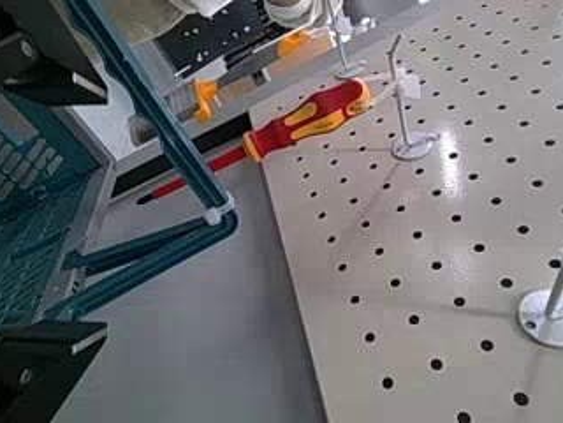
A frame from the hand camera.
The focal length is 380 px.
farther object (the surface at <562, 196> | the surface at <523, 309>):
The surface at <562, 196>
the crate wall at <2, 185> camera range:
33.8cm
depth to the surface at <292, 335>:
29.0cm
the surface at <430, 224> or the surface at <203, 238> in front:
The surface at <203, 238>
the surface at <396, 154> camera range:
32.8cm
